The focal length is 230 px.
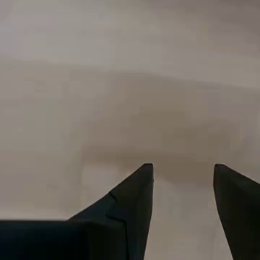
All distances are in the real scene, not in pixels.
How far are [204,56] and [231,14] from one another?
2.9 centimetres

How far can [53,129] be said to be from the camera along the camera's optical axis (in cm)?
15.1

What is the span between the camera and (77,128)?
15.0 cm

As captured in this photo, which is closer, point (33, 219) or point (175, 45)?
point (175, 45)

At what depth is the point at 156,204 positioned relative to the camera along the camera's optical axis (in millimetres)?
151

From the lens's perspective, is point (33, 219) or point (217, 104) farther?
point (33, 219)

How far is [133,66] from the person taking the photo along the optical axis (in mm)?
141

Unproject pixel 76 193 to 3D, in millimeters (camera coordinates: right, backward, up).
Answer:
(-33, -155, -40)

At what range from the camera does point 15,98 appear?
151mm

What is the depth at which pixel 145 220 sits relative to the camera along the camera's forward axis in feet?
0.27

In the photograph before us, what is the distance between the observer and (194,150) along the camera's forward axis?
14.4cm

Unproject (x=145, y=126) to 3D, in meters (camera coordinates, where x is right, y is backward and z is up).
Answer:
(0.010, -0.145, 0.002)

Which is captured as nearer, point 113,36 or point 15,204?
point 113,36

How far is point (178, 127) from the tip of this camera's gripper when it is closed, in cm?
4.2

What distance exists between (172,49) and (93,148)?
7.7cm

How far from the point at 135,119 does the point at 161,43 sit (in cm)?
4.8

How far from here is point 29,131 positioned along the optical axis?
0.15 m

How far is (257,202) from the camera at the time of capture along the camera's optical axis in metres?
0.06

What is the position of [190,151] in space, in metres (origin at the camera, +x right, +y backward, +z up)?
(0.038, -0.144, -0.013)

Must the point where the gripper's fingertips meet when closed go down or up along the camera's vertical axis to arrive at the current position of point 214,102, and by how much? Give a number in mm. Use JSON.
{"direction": "up", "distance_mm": 36}

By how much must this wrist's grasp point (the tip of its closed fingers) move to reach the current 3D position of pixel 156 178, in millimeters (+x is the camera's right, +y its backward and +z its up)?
(-9, -42, -12)

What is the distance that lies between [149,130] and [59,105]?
2.23 inches

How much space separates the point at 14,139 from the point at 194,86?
0.12 meters

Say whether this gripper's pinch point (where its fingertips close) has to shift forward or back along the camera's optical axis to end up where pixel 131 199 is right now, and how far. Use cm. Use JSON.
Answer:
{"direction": "back", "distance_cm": 3.6}

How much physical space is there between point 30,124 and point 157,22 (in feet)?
0.32
